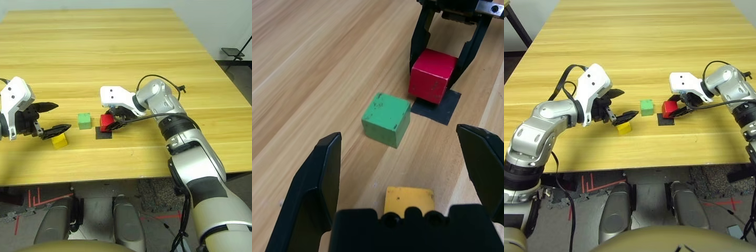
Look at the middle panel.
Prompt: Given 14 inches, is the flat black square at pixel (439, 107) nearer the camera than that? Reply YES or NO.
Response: YES

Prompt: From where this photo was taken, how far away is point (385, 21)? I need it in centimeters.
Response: about 36.7 centimeters

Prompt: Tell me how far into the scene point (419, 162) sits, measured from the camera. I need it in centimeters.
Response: about 22.4 centimeters

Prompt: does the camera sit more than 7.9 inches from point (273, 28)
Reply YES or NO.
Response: YES

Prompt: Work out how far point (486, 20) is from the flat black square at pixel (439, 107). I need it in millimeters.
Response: about 103 millimeters

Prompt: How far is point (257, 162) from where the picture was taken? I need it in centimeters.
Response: about 24.1 centimeters

